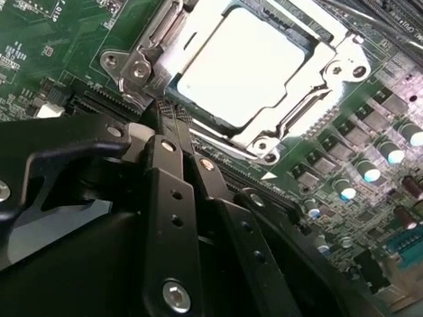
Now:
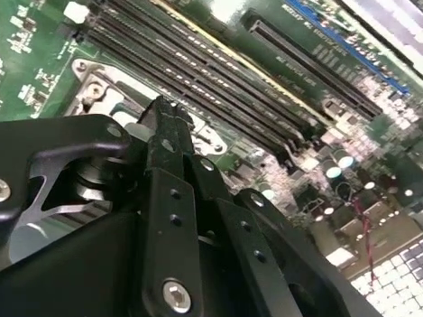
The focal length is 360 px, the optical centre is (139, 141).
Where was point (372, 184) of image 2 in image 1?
out of view
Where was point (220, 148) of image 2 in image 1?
[362, 71]
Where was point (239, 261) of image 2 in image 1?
on the gripper
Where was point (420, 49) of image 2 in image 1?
out of view
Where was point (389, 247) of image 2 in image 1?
out of view
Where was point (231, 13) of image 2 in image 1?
out of view
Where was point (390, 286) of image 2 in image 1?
out of view
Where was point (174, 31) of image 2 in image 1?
out of view
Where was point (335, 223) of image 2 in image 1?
out of view
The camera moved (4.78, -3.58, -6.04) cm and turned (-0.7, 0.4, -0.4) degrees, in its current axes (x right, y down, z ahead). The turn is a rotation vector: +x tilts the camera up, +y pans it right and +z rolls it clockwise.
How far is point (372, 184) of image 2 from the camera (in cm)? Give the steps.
In image 1: out of view, so can't triangulate
Depth by eye ≈ 21.4 cm
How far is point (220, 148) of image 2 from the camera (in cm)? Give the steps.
In image 1: (362, 71)
Lens distortion: small
Without the rotation = (362, 71) rotated by (0.7, -0.4, 0.4) degrees = (360, 68)
Shift in x = 360 - 220 = 140 px
Pixels from centre = 360 - 139 = 221 px
Depth = (focal length × move right - pixels from centre × move ahead) / shift = (360 × 4.78 - 221 × (-6.04)) / 140 = (1720.8 - (-1334.84)) / 140 = 3055.64 / 140 = 21.8 cm
